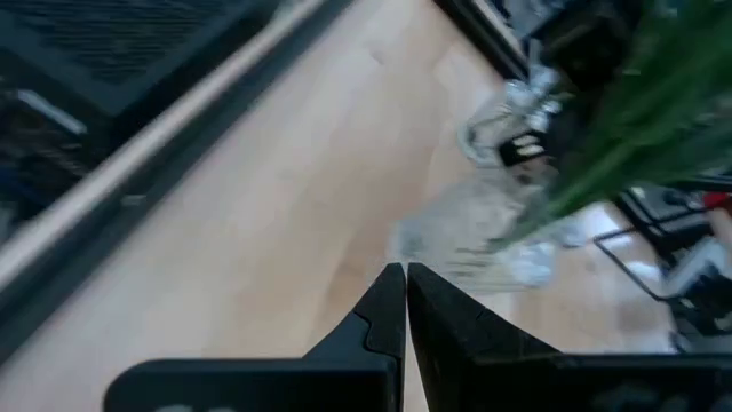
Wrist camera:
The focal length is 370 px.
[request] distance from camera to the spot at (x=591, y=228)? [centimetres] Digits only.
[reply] 57
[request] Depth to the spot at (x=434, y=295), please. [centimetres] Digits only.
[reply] 8
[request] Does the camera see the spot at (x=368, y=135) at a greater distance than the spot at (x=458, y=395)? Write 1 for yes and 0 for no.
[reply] 1
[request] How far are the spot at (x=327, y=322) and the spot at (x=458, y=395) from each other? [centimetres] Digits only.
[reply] 18
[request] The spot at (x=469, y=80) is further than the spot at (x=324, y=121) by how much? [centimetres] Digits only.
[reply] 20
